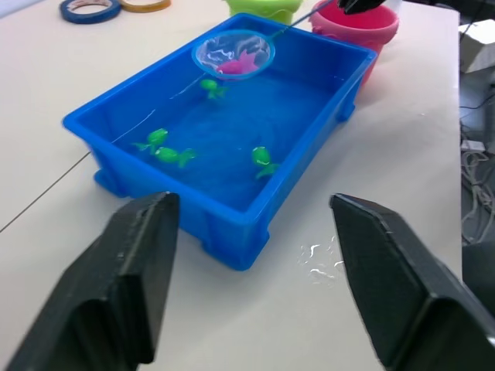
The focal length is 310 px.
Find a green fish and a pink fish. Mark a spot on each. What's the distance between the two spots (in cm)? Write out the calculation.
Green fish: at (210, 85), depth ≈ 33.7 cm
Pink fish: at (241, 66), depth ≈ 29.2 cm
Difference across the image ≈ 3.5 cm
Depth difference = 33.7 - 29.2 = 4.5 cm
Total distance = √(difference across the image² + depth difference²) = √(3.5² + 4.5²) = 5.7 cm
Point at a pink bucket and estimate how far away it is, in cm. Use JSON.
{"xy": [361, 31], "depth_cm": 32.7}
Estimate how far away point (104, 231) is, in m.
0.068
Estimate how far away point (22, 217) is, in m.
0.241
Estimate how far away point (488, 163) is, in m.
1.229
